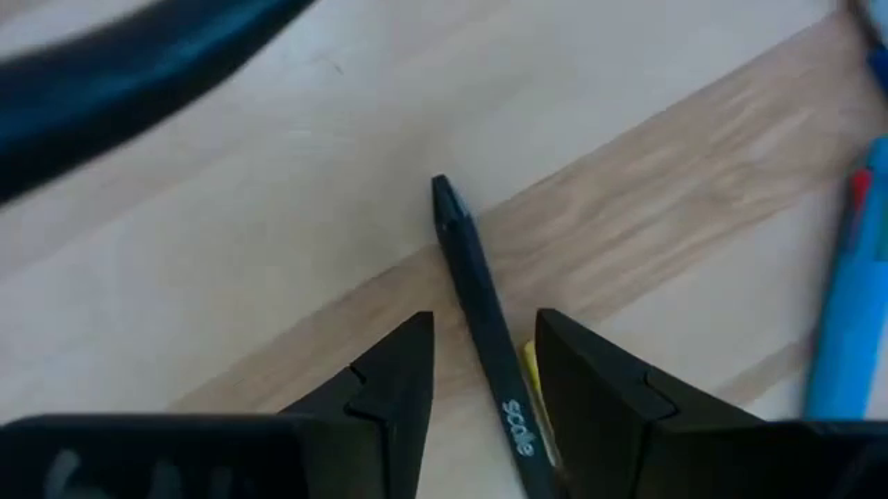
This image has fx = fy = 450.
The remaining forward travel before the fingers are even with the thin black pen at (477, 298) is 13 millimeters.
